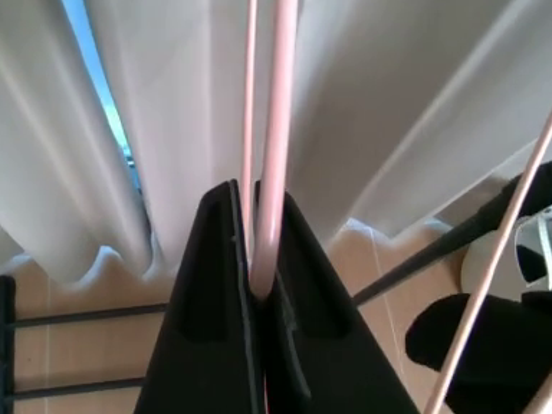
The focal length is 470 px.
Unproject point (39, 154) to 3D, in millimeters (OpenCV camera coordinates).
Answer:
(-378, -85, 710)

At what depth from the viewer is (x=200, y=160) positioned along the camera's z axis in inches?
31.76

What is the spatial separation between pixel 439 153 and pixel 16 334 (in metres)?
1.01

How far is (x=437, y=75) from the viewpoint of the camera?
0.62 metres

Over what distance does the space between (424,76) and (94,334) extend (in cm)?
90.4

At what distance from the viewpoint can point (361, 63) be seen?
0.65 meters

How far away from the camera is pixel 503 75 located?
2.294ft

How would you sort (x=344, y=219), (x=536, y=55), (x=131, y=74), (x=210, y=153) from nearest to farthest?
(x=131, y=74)
(x=536, y=55)
(x=210, y=153)
(x=344, y=219)

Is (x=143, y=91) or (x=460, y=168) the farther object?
(x=460, y=168)

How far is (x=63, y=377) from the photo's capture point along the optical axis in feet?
3.37

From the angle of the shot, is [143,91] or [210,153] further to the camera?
[210,153]

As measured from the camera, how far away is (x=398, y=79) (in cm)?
64.6

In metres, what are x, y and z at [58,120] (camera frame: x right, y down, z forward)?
(-0.296, -0.119, 0.607)

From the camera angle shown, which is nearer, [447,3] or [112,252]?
[447,3]

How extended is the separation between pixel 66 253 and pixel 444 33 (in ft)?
2.76

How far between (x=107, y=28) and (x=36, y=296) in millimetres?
877

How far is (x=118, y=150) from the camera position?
65.4cm

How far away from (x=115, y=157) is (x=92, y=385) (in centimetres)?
62.9

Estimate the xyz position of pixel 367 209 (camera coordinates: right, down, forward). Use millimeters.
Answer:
(215, 6, 1180)

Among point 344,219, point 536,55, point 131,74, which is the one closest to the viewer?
point 131,74

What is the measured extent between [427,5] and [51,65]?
41.7 cm

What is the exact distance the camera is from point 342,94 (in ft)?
2.33

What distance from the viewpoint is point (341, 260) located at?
4.076 ft
